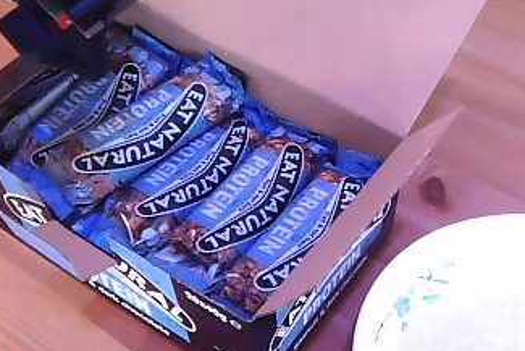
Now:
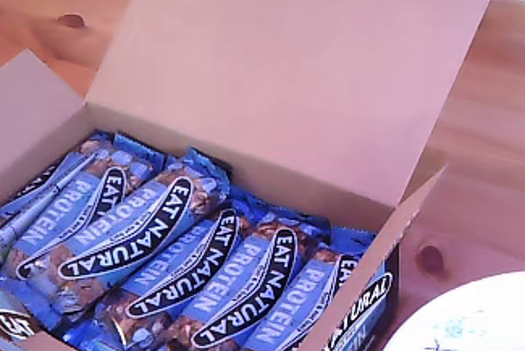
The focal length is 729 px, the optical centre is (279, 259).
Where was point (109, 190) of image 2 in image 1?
[124, 86]
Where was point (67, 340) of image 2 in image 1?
[76, 231]
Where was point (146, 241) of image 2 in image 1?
[158, 143]
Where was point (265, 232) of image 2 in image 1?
[274, 146]
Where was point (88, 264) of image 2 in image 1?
[101, 160]
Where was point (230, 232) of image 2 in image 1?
[240, 142]
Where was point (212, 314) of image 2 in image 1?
[217, 221]
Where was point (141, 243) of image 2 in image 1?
[153, 144]
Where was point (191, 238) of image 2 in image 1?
[202, 144]
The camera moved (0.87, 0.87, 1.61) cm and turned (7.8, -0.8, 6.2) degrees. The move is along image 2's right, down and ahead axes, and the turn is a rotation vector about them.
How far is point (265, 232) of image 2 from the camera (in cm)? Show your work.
Same point in image 1: (274, 146)
Lens distortion: small
Without the rotation = (274, 146) rotated by (-7.8, 0.8, -6.2) degrees = (277, 247)
Shift in y = 247 − 232 = 15 px
Pixels from centre = 247 − 259 = -12 px
Depth = (focal length × move down − pixels from centre × move ahead) ÷ shift = (729 × 0.87 − (-12) × 1.61) ÷ 15 = (634.23 − (-19.32)) ÷ 15 = 653.55 ÷ 15 = 43.6 cm
